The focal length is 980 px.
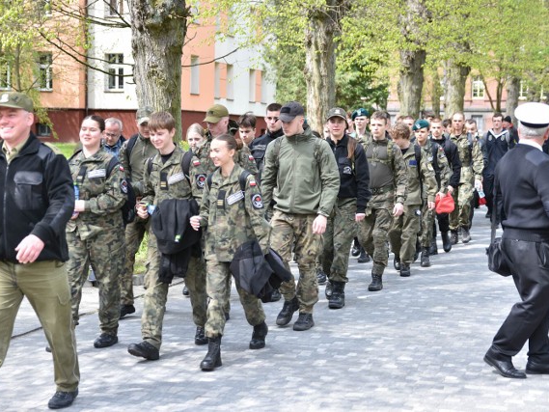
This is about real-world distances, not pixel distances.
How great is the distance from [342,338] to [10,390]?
2950 millimetres

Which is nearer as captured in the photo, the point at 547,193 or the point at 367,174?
the point at 547,193

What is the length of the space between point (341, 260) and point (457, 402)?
3777 millimetres

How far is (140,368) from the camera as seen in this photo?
7162 millimetres

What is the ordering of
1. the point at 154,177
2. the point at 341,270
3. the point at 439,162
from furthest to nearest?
1. the point at 439,162
2. the point at 341,270
3. the point at 154,177

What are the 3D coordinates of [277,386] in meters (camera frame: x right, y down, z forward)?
(0.02, 1.22, 6.62)

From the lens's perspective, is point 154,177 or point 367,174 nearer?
point 154,177

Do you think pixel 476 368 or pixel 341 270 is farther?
pixel 341 270

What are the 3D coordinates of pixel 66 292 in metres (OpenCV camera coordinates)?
(-1.26, 0.53, 5.95)

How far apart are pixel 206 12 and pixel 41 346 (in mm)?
12070

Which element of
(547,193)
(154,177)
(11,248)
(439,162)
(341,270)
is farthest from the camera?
(439,162)

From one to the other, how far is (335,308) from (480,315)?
144 centimetres

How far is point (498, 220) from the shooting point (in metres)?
7.55

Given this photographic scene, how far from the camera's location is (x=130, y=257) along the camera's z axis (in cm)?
954

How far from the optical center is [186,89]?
4699 cm

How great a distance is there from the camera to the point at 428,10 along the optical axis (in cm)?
2780

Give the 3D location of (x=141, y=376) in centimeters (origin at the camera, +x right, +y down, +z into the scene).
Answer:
(-93, 120, 689)

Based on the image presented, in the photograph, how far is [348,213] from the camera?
10047 millimetres

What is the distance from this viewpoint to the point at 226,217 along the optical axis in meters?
7.45

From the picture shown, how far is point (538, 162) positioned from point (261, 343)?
8.57ft

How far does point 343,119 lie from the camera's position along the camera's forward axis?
9.91m

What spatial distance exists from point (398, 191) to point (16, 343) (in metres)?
5.06

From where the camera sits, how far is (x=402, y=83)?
90.8ft
